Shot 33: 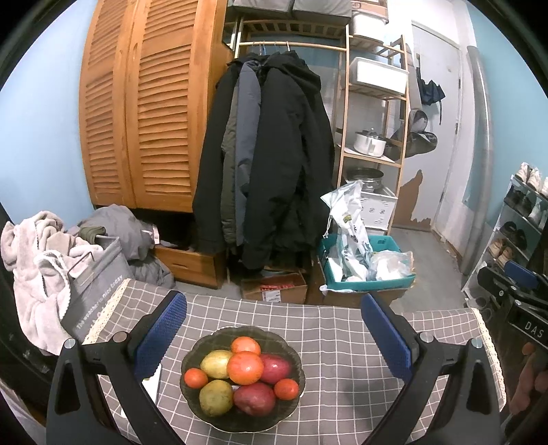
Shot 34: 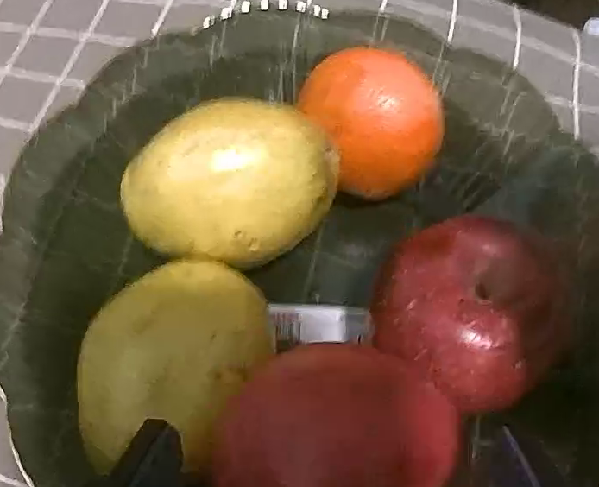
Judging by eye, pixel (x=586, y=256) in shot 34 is 19.1 cm from the camera.
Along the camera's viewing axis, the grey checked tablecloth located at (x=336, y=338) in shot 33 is 42.7 cm out.
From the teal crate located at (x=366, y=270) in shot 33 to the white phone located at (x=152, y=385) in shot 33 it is 74.8 cm.
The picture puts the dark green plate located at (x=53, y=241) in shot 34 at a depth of 18.5 cm.
